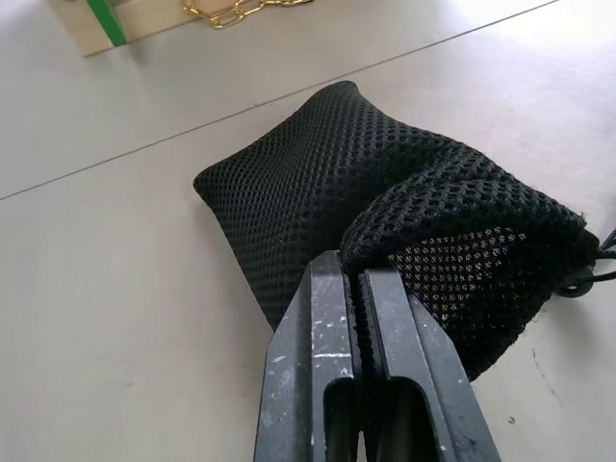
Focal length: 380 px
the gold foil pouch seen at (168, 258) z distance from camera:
not visible
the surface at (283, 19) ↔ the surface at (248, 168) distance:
164 mm
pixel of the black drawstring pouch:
(385, 206)
